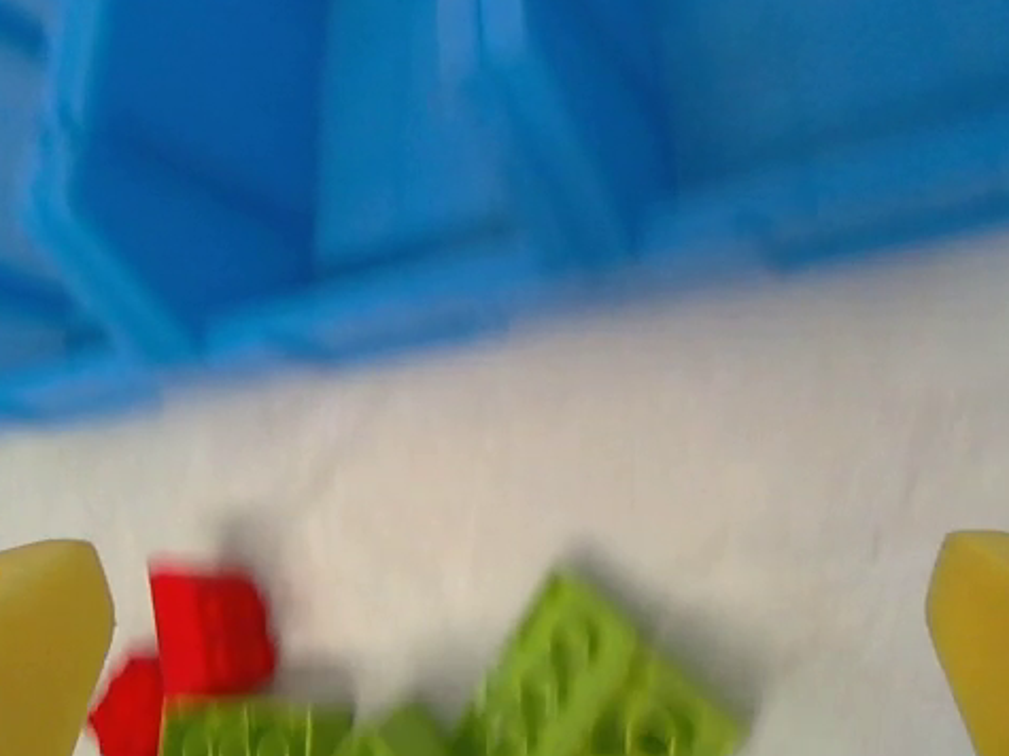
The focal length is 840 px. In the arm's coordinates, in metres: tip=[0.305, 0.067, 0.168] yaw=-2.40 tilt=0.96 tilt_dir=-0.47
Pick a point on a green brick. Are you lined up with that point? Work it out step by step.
Green brick: at (241, 733)
Where the gripper would land if it went straight down: (780, 604)
Gap right in the image ≈ -0.171 m
Gap up in the image ≈ -0.036 m
Image right, in the arm's axes = (cos(yaw), sin(yaw)) = (cos(-2.40), sin(-2.40)) = (-0.737, -0.675)
Image up, in the arm's axes = (-sin(yaw), cos(yaw)) = (0.675, -0.737)
Move = gap right × image right + gap up × image up = -0.171 × (-0.737, -0.675) + (-0.036) × (0.675, -0.737) = (0.102, 0.142) m
Goal = tip + move = (0.305, 0.067) + (0.102, 0.142) = (0.407, 0.209) m
Distance to move = √(0.102² + 0.142²) = 0.175 m
Lined up (within 0.02 m)? 0.175 ≥ 0.02, so no
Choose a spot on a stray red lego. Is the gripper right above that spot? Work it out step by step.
Stray red lego: at (217, 644)
Where the gripper would land if it went straight down: (780, 604)
Gap right in the image ≈ -0.179 m
Gap up in the image ≈ -0.009 m
Image right, in the arm's axes = (cos(yaw), sin(yaw)) = (cos(-2.40), sin(-2.40)) = (-0.737, -0.675)
Image up, in the arm's axes = (-sin(yaw), cos(yaw)) = (0.675, -0.737)
Move = gap right × image right + gap up × image up = -0.179 × (-0.737, -0.675) + (-0.009) × (0.675, -0.737) = (0.126, 0.127) m
Goal = tip + move = (0.305, 0.067) + (0.126, 0.127) = (0.431, 0.194) m
Distance to move = √(0.126² + 0.127²) = 0.179 m
Lined up (within 0.02 m)? 0.179 ≥ 0.02, so no
